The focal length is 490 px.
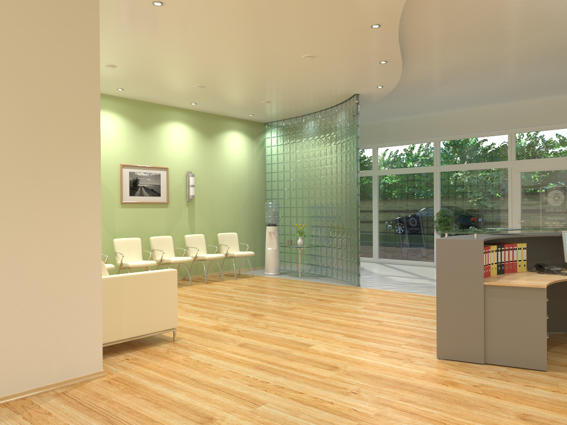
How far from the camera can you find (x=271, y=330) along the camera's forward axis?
17.9ft

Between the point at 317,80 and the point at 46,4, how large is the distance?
4586mm

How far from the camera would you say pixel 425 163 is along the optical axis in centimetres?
1153

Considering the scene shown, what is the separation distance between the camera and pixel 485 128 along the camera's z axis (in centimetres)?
1046

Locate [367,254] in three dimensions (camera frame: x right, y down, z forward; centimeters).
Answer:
(217, 107, 1260)

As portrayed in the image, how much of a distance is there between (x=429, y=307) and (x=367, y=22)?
12.4 feet

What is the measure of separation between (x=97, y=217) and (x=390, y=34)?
3.82 metres

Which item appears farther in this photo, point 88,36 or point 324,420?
point 88,36

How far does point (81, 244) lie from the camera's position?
386 cm

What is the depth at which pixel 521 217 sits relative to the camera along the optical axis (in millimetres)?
10125

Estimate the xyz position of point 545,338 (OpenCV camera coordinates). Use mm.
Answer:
(2141, 1031, 4018)

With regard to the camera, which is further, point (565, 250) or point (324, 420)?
point (565, 250)

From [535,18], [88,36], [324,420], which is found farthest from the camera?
[535,18]

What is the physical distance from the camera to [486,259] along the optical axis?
4507 mm

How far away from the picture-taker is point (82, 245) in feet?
12.7

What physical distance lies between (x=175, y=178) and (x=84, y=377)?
594 cm

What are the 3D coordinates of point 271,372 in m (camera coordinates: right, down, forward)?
(-0.10, 1.32, 4.05)

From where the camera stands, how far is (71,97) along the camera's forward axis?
150 inches

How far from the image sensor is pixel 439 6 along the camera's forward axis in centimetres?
524

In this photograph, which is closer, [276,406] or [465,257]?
[276,406]

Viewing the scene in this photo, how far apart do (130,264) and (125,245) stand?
0.63 metres

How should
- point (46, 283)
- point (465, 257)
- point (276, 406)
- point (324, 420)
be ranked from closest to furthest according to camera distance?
point (324, 420) → point (276, 406) → point (46, 283) → point (465, 257)

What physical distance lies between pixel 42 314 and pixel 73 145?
4.27ft
